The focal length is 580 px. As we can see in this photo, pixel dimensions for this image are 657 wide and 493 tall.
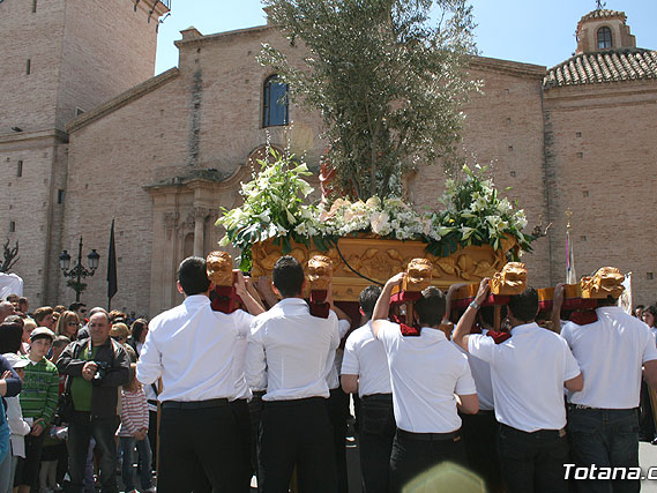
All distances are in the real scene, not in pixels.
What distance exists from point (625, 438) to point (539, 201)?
623 inches

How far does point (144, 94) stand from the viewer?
79.5ft

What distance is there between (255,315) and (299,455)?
41.9 inches

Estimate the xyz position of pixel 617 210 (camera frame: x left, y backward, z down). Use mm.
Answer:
(-9162, -18247, -1136)

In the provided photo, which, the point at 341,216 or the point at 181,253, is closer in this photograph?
the point at 341,216

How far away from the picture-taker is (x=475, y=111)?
19874 millimetres

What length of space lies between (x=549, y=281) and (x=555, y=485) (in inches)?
616

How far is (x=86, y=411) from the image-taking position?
6.06 meters

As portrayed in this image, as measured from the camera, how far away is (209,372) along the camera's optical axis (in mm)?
3971

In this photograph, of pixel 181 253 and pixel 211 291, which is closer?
pixel 211 291

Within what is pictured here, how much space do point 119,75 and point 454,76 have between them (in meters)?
22.9

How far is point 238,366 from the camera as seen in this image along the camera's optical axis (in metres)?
4.17

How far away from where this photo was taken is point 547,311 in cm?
458

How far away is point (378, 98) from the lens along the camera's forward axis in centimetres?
820

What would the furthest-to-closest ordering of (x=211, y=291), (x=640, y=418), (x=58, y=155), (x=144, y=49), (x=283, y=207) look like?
(x=144, y=49), (x=58, y=155), (x=640, y=418), (x=283, y=207), (x=211, y=291)

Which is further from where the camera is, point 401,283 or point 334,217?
point 334,217

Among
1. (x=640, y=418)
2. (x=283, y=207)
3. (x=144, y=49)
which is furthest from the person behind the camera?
(x=144, y=49)

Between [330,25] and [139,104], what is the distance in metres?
17.9

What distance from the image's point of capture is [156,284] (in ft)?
72.2

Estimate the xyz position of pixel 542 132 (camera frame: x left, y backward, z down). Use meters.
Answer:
(-7.15, -19.29, -3.82)

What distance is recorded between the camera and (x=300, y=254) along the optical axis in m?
6.03

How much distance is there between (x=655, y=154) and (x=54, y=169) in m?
22.9

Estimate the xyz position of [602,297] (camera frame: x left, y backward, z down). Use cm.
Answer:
(-203, -426, 38)
